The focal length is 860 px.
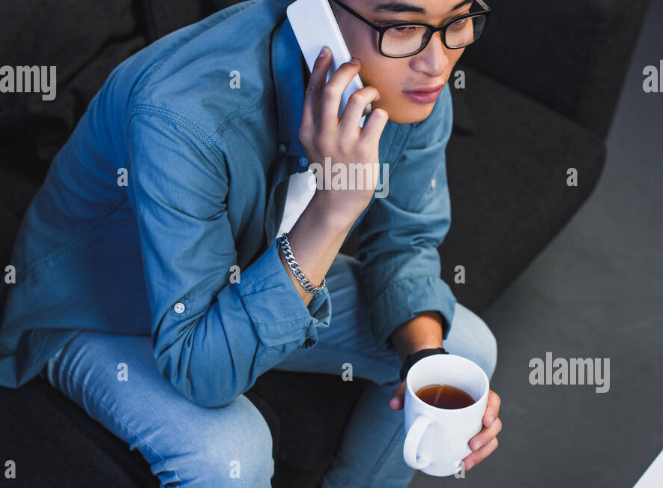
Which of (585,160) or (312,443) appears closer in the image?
(312,443)

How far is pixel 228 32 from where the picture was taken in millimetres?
1213

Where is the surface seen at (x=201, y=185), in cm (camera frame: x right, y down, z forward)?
(-17, -8, 112)

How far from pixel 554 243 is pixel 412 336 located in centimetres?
106

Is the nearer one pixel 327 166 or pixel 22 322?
pixel 327 166

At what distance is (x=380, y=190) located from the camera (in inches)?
56.2

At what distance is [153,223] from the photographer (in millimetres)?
1105

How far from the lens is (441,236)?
4.92ft

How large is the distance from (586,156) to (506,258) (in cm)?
37

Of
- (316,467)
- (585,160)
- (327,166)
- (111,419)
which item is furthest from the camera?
(585,160)

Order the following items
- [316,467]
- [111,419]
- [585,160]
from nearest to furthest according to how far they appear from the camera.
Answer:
[111,419] < [316,467] < [585,160]

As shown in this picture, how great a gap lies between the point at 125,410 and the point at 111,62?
76 centimetres

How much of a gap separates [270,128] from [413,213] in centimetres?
34

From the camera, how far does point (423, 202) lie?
1474 mm

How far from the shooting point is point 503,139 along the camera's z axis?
77.2 inches

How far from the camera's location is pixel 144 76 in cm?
118

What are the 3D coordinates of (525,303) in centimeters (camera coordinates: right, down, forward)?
(48, 15, 214)

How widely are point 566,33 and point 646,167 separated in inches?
29.1

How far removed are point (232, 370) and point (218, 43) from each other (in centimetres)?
45

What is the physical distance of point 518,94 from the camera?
6.91 ft

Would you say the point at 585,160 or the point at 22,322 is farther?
the point at 585,160

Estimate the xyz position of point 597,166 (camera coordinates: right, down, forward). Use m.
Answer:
(0.62, -0.18, 2.00)

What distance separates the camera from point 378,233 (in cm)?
149
